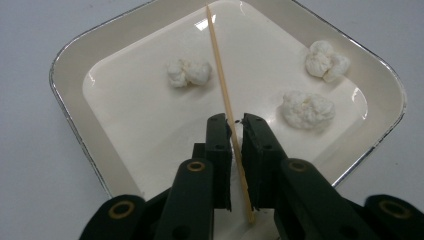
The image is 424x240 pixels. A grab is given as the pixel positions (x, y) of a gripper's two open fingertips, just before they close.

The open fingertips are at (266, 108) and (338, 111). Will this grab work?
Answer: Yes

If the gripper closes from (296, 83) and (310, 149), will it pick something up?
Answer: Yes

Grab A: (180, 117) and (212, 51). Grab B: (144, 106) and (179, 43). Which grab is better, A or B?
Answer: A

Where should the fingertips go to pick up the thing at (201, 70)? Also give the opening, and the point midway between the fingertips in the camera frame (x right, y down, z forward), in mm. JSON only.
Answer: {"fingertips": [[187, 105], [192, 54]], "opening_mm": 38, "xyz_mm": [-14, -25, 131]}

